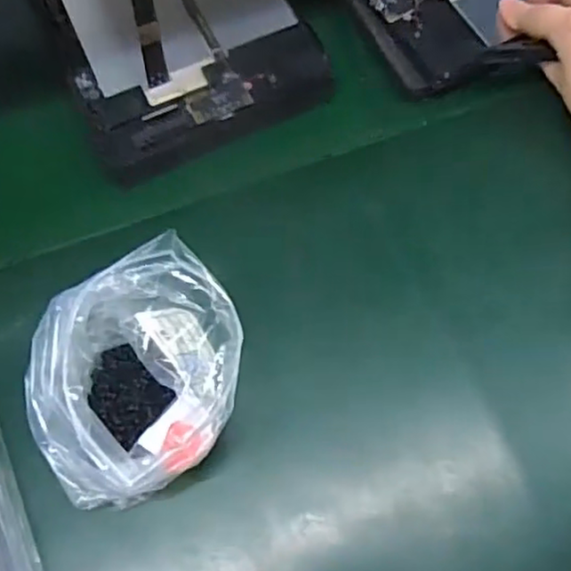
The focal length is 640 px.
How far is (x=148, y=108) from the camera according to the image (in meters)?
0.416

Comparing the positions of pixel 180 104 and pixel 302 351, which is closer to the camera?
pixel 302 351

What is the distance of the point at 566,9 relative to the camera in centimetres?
38.9

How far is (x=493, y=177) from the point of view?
0.385 meters

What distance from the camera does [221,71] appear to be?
42.1 centimetres

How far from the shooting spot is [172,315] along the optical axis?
13.80 inches

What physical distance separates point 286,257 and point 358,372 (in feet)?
0.266

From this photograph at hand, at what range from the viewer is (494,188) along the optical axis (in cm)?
38.2

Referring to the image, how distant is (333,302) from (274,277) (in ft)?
0.122

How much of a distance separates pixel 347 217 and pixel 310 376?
0.334 ft

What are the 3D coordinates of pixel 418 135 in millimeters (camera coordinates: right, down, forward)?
(84, -91, 414)

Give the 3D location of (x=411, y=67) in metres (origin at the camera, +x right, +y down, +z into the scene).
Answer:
(0.081, -0.137, 0.430)

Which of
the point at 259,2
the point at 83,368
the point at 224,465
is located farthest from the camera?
the point at 259,2

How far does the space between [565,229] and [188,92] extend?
240 mm

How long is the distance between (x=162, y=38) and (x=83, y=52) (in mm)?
52

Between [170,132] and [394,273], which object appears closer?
[394,273]

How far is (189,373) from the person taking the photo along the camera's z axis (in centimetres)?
32.4

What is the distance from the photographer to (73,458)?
292mm

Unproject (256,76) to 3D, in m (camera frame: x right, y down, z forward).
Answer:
(-0.017, -0.127, 0.418)

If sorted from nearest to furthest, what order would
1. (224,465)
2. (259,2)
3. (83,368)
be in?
(83,368)
(224,465)
(259,2)

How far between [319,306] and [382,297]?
3.6 centimetres

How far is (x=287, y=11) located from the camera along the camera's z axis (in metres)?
0.440

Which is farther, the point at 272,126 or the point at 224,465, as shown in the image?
the point at 272,126
